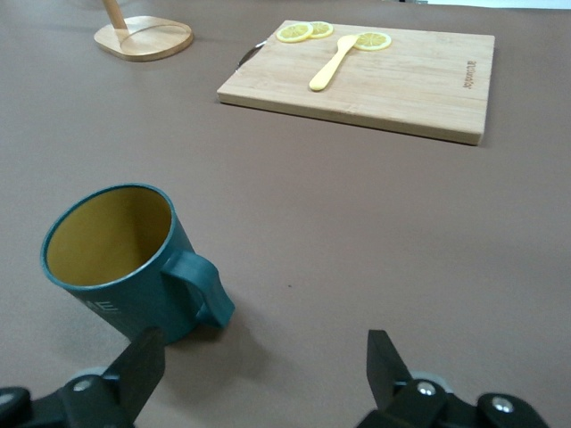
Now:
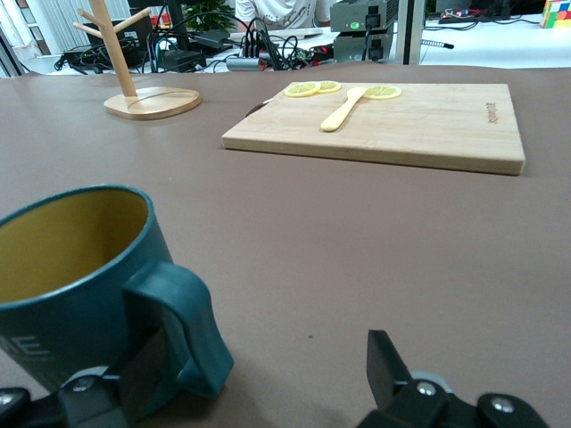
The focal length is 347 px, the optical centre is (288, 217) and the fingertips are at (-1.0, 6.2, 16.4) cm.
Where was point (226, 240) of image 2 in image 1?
[225, 202]
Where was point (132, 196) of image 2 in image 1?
[155, 195]
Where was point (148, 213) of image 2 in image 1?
[171, 214]
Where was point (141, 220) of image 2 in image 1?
[165, 215]
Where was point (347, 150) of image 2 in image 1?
[332, 113]
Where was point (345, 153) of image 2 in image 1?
[330, 116]
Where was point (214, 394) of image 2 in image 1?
[222, 327]
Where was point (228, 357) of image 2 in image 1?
[231, 304]
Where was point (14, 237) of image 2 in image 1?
[68, 230]
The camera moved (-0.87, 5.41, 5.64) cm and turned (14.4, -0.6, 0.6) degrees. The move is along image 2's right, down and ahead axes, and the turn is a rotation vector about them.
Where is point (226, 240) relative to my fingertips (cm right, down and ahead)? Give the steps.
In image 1: (225, 202)
Lens distortion: small
Corrected for the turn = (225, 202) rotated by (-14.4, 0.6, -0.6) degrees = (228, 291)
Disparity in y = 291 - 240 = 51 px
Pixels from centre = 291 - 217 = 74 px
Depth = (focal length * move down - pixels from centre * move ahead) / disparity = (347 * 5.41 - 74 * 5.64) / 51 = (1877.27 - 417.36) / 51 = 1459.91 / 51 = 28.6 cm
Right of the camera = (x - centre x) * depth / focal length = (226 - 288) * 28.6 / 347 = -5.1 cm
Down from the camera = (y - centre y) * depth / focal length = (240 - 217) * 28.6 / 347 = 1.9 cm
Offset = (right, down, depth) - fingertips = (-5.1, 1.9, 28.6) - (-1.0, 6.2, 16.4) = (-4.1, -4.3, 12.2) cm
Would closing now pinch that exact spot? no
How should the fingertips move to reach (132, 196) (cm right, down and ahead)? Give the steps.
In image 1: (155, 195)
Lens distortion: small
Corrected for the turn = (155, 195) rotated by (-14.4, 0.6, -0.6) degrees = (157, 284)
Disparity in y = 284 - 196 = 88 px
Pixels from centre = 284 - 217 = 67 px
Depth = (focal length * move down - pixels from centre * move ahead) / disparity = (347 * 5.41 - 67 * 5.64) / 88 = (1877.27 - 377.88) / 88 = 1499.39 / 88 = 17.0 cm
Right of the camera = (x - centre x) * depth / focal length = (132 - 288) * 17.0 / 347 = -7.6 cm
Down from the camera = (y - centre y) * depth / focal length = (196 - 217) * 17.0 / 347 = -1.0 cm
Offset = (right, down, depth) - fingertips = (-7.6, -1.0, 17.0) - (-1.0, 6.2, 16.4) = (-6.6, -7.2, 0.6) cm
Would closing now pinch that exact spot? no
